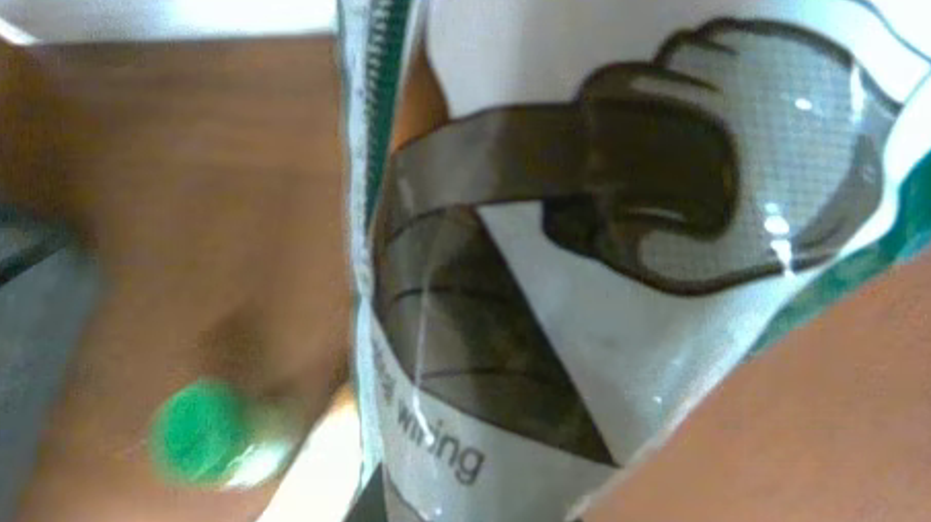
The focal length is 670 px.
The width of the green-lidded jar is 6.8cm.
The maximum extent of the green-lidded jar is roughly 10.7cm.
